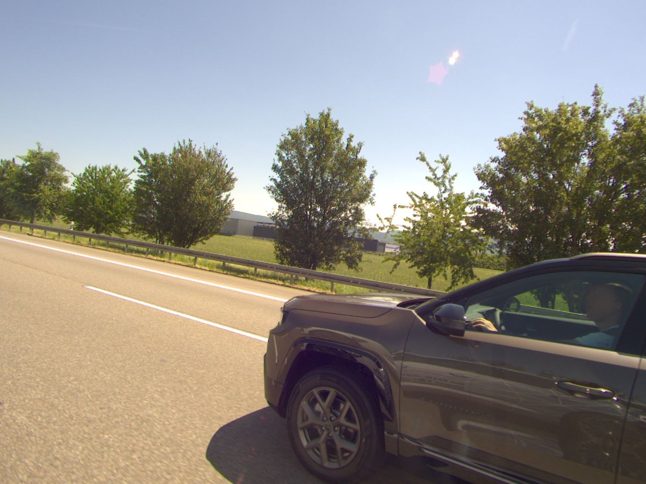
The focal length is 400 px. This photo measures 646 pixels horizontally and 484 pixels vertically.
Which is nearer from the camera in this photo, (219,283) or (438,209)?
(219,283)

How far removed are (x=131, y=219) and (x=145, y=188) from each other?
22.2 ft

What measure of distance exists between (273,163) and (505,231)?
12.0 m

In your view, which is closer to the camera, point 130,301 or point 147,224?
point 130,301

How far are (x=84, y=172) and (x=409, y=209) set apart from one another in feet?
99.0

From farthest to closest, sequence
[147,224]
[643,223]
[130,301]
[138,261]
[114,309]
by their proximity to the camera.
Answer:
[147,224]
[138,261]
[643,223]
[130,301]
[114,309]

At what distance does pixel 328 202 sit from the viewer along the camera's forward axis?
19502 millimetres

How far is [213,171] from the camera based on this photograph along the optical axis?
88.5 feet

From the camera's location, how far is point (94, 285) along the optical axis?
990 cm

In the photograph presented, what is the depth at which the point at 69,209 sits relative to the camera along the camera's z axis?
35379 millimetres

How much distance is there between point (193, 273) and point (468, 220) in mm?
11631

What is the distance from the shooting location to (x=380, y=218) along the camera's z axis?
20161 millimetres

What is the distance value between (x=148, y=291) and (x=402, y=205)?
1157cm

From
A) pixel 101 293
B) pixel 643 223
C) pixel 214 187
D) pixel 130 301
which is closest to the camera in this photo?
pixel 130 301

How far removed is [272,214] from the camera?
20823mm

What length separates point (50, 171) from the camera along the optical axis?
4153 cm

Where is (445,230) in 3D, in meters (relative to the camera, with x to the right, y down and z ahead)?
(5.68, -0.49, 18.19)

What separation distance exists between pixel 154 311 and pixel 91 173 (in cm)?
3277

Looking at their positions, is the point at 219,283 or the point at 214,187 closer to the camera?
the point at 219,283

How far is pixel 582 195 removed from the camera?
48.3ft

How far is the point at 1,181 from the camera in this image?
43.5m

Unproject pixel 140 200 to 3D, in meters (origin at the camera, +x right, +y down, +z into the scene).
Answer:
(-12.68, -2.78, 28.69)

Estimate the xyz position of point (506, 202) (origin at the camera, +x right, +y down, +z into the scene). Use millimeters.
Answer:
(7267, -1504, 15417)
